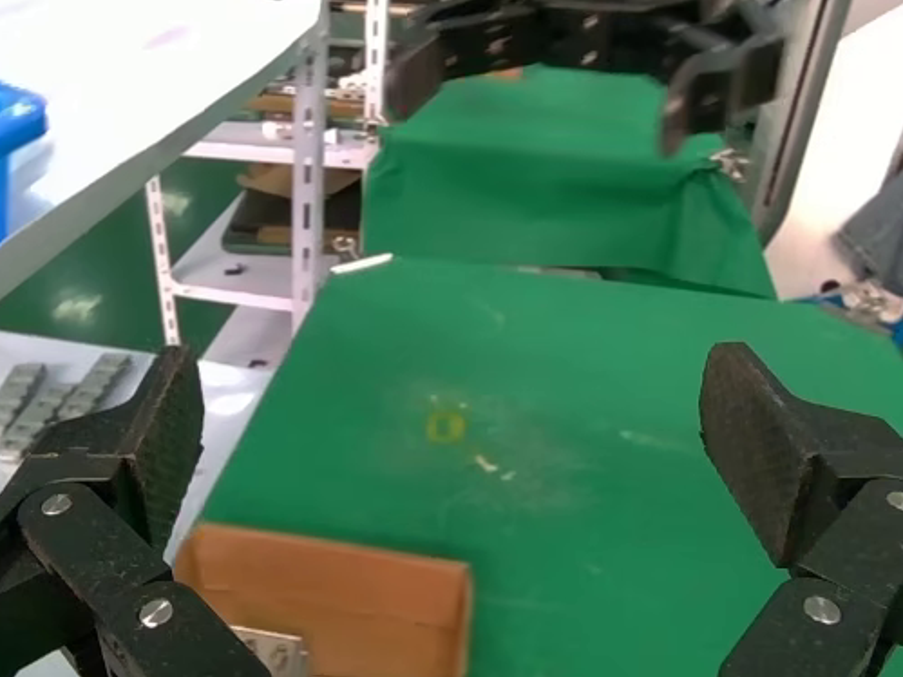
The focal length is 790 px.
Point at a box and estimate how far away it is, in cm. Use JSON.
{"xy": [373, 605], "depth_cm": 50.9}
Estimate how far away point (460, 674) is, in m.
0.432
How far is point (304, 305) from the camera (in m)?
0.859
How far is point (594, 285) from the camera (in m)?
0.883
